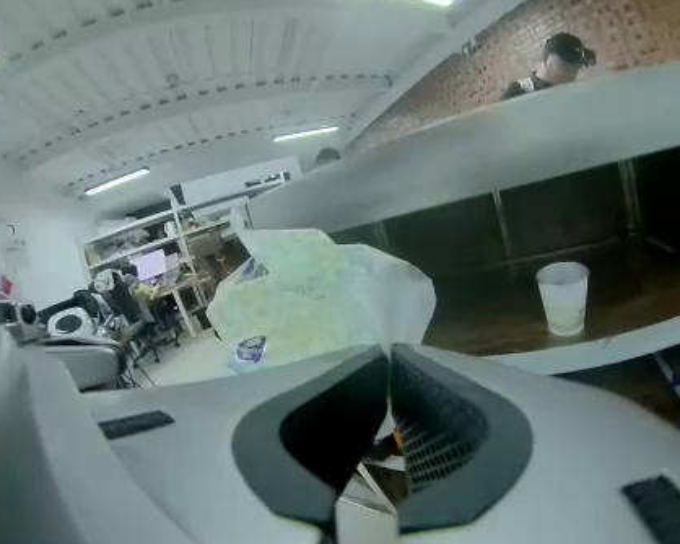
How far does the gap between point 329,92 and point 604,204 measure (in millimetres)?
2991

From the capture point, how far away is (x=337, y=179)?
0.880 feet

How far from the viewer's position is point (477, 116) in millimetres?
166

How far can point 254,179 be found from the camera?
11.290ft

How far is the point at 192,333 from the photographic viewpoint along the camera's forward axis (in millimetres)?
3166

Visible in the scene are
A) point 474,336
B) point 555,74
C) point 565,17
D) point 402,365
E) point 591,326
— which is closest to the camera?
point 402,365

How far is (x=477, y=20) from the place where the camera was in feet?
3.97

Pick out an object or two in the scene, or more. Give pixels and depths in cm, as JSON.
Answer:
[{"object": "white cup", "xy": [565, 298], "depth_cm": 23.0}]

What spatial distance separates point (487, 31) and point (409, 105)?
50.90 inches

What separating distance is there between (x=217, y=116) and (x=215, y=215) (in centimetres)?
137.4

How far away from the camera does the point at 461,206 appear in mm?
551

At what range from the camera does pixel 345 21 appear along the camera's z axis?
1458 millimetres

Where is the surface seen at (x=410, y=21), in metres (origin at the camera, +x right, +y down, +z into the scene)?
(0.499, -2.118, 1.369)

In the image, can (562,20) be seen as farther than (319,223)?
Yes

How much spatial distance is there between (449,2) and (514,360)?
2228 mm

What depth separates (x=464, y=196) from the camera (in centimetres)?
20.3

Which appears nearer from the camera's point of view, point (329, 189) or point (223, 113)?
point (329, 189)

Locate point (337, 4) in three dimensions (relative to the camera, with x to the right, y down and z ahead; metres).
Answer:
(-0.143, -1.947, 1.190)
